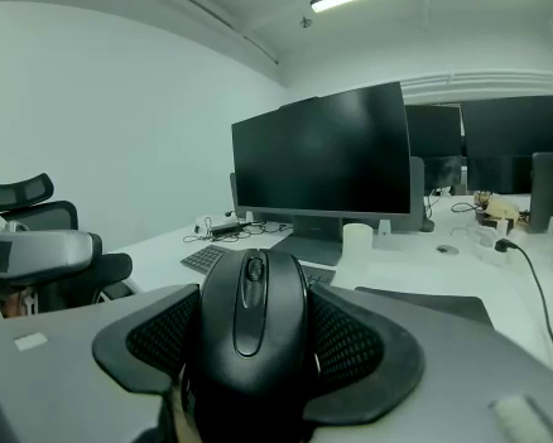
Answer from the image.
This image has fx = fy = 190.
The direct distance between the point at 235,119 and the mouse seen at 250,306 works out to 240 cm.
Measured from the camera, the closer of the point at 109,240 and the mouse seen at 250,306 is the mouse seen at 250,306.
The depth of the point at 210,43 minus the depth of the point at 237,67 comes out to -43 cm.
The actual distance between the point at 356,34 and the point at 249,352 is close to 401 cm.
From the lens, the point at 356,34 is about 219 cm away.
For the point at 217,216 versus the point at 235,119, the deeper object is the point at 235,119.
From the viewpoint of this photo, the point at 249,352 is 8 cm away.
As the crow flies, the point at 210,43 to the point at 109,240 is 246 cm.
